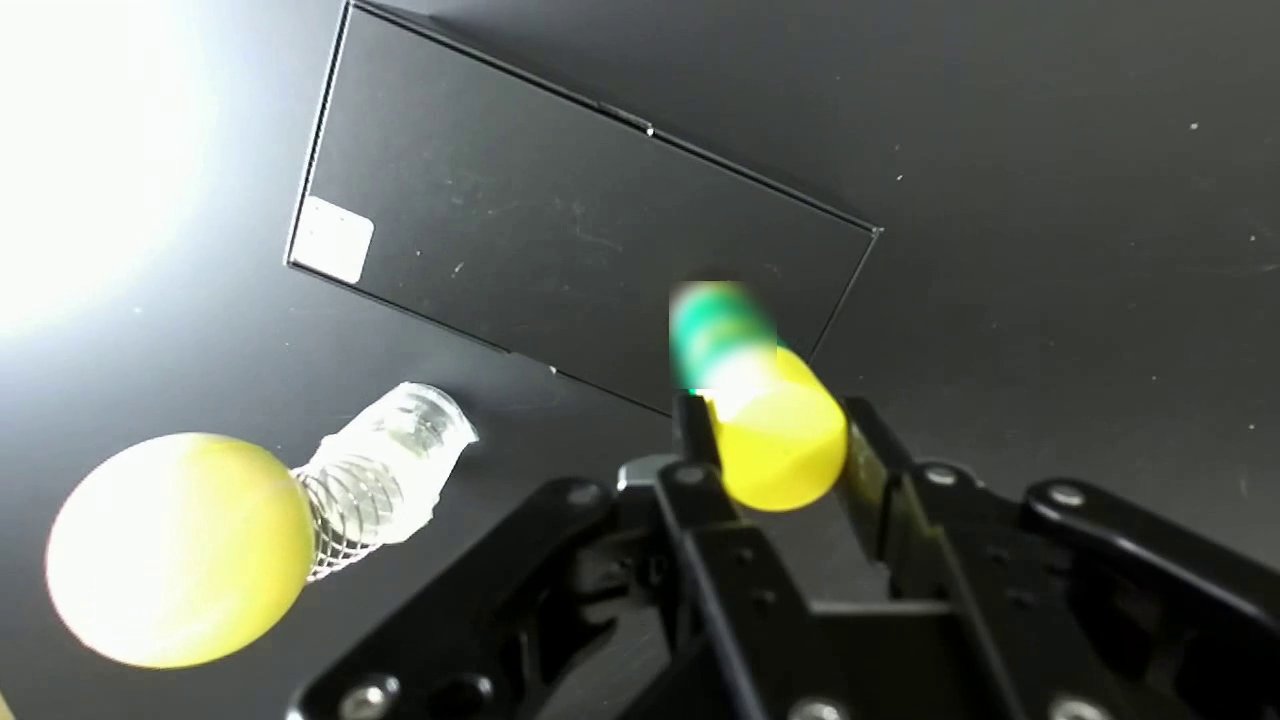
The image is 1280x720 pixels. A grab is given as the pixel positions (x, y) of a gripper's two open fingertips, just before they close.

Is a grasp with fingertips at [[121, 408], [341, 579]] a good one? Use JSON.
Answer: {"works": false, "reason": "slips"}

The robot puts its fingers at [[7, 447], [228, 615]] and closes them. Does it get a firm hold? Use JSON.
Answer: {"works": false, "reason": "finger_hits_object"}

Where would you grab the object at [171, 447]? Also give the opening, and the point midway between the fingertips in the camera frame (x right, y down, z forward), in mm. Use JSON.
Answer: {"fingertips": [[68, 472], [287, 633]], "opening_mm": 86, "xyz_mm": [-153, 64, 244]}

